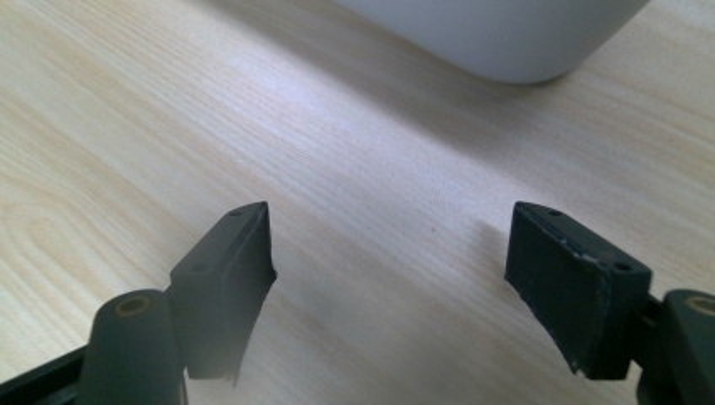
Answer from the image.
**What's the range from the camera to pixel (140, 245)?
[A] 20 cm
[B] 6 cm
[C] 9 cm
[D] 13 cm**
D

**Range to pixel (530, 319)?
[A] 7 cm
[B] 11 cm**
B

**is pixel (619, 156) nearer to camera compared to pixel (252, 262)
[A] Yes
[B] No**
B

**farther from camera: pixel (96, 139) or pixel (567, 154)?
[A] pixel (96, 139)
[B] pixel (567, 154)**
A

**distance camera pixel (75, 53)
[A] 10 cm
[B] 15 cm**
B

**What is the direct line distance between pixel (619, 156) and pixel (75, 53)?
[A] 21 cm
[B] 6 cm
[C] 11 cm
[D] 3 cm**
A

